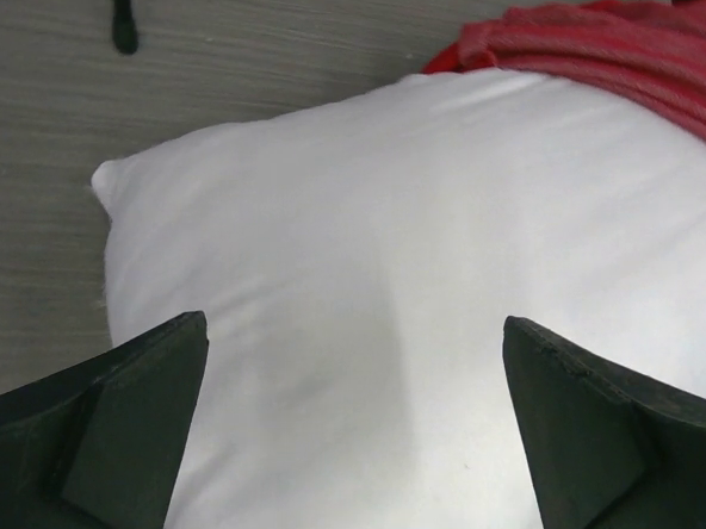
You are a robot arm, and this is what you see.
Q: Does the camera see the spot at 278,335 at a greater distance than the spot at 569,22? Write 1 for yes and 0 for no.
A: 0
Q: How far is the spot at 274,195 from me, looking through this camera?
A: About 25 centimetres from the camera.
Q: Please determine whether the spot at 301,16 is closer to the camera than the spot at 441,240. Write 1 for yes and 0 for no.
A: 0
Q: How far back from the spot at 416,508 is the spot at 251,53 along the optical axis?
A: Approximately 23 centimetres.
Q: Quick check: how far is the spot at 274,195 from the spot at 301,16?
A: I'd say 28 centimetres.
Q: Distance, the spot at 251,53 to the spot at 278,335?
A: I get 31 centimetres.
